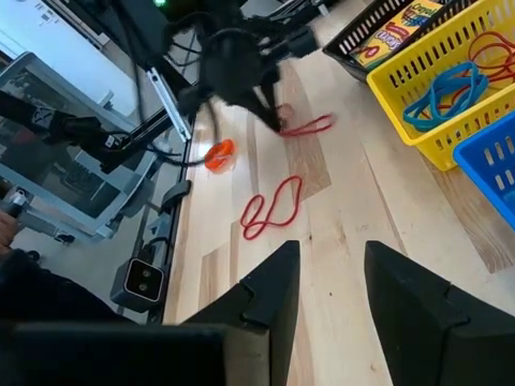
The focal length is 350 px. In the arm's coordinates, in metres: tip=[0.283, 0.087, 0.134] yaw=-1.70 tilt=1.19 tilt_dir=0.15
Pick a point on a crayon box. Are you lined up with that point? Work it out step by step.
Crayon box: pixel (401, 25)
Going straight down, the gripper lands at: (464, 372)
Error right in the image: about 0.048 m (measured in the arm's xy plane; from this camera angle, the point appears left of the landing spot)
Error up in the image: about 0.331 m
Image right, in the arm's axes = (cos(yaw), sin(yaw)) = (cos(-1.70), sin(-1.70)) = (-0.129, -0.992)
Image up, in the arm's axes = (-sin(yaw), cos(yaw)) = (0.992, -0.129)
Move = error right * image right + error up * image up = 0.048 * (-0.129, -0.992) + 0.331 * (0.992, -0.129) = (0.322, -0.090) m
New position = tip + move = (0.283, 0.087) + (0.322, -0.090) = (0.605, -0.003) m
Distance to move = sqrt(0.322^2 + (-0.090)^2) = 0.334 m
Lined up (within 0.02 m)? 0.334 >= 0.02, so no
